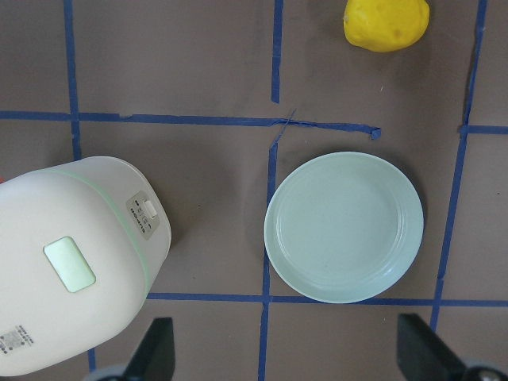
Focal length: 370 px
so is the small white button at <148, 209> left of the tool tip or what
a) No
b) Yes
b
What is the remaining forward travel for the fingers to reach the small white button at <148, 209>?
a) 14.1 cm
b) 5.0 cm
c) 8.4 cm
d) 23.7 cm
d
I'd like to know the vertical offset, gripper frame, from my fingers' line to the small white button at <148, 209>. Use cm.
1.7 cm up
